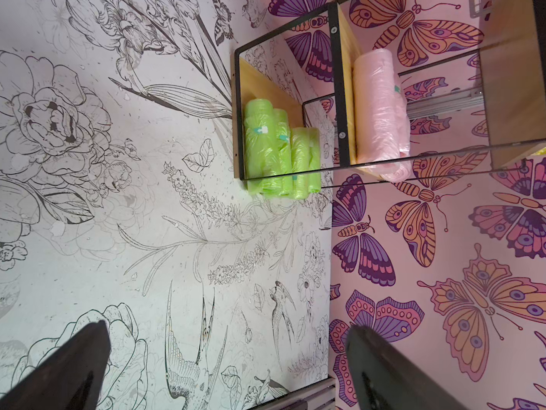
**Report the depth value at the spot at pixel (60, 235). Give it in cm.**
That's 19.6 centimetres.

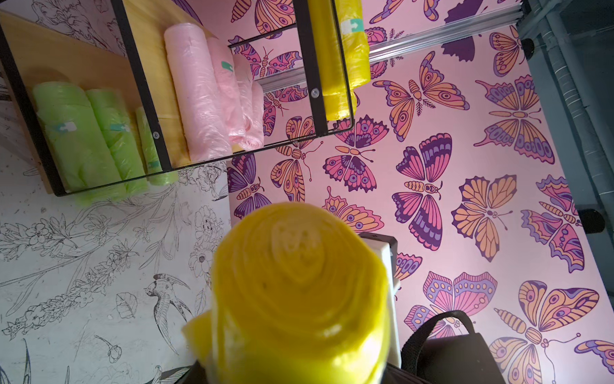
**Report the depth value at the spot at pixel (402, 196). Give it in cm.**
That's 71.5 centimetres.

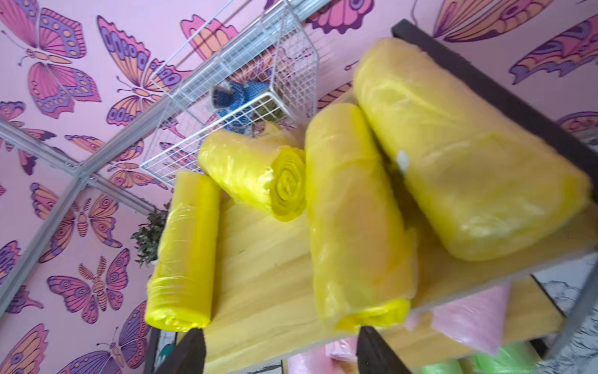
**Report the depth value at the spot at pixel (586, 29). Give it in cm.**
That's 36.8 centimetres.

